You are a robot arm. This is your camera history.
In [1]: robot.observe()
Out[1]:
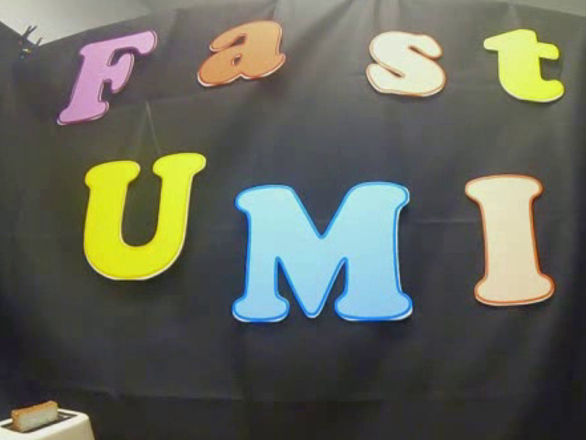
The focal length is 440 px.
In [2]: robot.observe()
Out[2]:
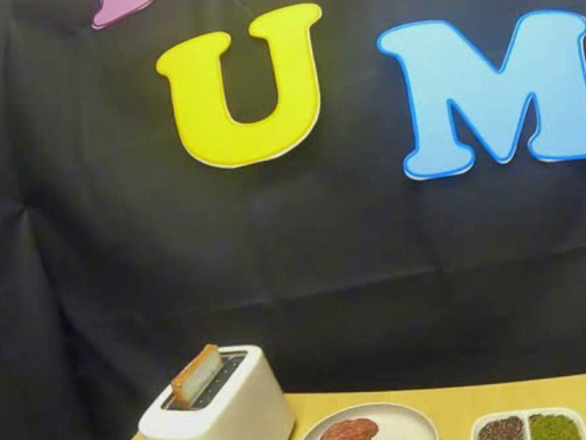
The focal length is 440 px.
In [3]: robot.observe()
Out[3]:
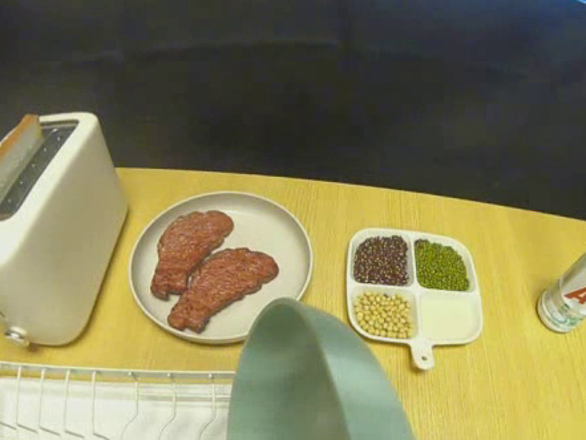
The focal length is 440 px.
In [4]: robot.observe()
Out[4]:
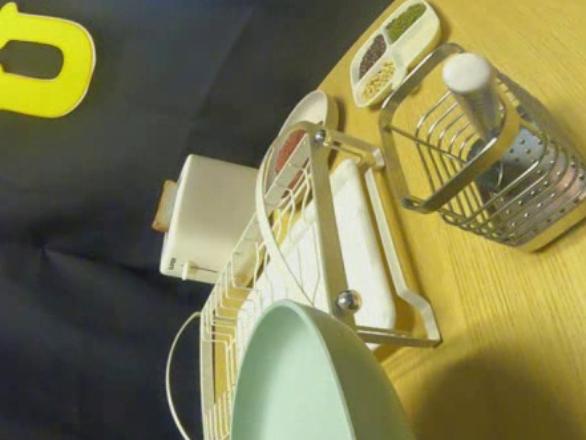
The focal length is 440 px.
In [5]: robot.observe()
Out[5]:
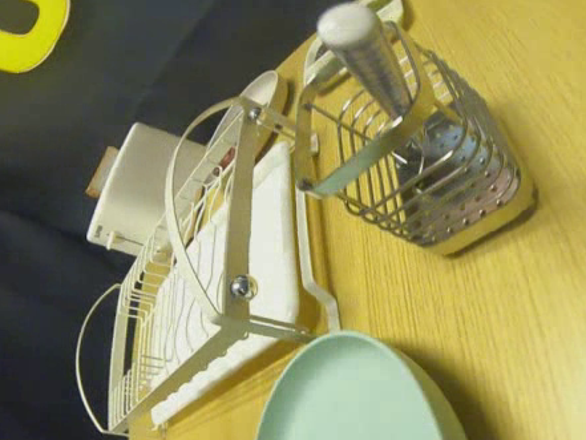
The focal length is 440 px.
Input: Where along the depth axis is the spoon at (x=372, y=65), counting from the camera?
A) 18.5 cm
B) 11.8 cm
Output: B) 11.8 cm
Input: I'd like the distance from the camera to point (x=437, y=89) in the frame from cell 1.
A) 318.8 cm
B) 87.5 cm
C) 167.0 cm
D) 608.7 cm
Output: B) 87.5 cm
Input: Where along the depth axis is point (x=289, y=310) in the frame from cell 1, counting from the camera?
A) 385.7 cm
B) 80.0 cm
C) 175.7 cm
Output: B) 80.0 cm
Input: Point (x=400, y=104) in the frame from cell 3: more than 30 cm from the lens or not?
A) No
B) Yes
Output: B) Yes
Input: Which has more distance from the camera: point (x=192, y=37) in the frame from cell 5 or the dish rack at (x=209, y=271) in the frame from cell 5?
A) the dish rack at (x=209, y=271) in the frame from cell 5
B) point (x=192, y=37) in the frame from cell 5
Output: B) point (x=192, y=37) in the frame from cell 5
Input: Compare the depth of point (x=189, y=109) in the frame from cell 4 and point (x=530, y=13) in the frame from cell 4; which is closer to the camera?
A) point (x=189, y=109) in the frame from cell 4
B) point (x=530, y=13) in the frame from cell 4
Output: B) point (x=530, y=13) in the frame from cell 4
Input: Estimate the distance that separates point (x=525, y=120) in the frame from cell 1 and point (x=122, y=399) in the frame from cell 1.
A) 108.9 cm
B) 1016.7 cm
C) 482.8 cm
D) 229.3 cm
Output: A) 108.9 cm
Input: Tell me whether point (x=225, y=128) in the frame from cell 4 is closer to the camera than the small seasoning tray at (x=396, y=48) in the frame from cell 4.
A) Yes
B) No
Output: B) No
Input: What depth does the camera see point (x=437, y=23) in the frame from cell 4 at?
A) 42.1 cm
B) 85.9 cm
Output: A) 42.1 cm
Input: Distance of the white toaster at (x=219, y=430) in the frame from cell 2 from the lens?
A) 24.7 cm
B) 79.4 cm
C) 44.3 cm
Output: C) 44.3 cm
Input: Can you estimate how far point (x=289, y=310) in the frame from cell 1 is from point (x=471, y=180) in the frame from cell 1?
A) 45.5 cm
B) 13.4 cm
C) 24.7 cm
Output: A) 45.5 cm
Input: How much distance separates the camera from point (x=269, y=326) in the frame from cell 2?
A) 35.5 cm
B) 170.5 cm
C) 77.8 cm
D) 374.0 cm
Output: C) 77.8 cm
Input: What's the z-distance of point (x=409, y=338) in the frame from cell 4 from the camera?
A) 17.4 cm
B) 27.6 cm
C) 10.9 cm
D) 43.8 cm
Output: B) 27.6 cm
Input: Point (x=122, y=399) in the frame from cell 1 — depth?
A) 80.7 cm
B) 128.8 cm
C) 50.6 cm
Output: A) 80.7 cm
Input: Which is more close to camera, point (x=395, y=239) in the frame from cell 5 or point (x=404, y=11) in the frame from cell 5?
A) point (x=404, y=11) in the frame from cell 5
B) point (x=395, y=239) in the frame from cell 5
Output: B) point (x=395, y=239) in the frame from cell 5
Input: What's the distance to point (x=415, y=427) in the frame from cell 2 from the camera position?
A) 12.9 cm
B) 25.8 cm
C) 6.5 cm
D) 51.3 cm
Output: D) 51.3 cm
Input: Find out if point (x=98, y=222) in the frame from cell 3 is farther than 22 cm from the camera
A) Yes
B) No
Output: A) Yes
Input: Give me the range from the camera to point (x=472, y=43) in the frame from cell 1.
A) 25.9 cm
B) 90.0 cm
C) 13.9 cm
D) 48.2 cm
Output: B) 90.0 cm
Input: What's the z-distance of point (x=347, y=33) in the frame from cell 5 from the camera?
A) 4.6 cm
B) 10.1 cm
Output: B) 10.1 cm
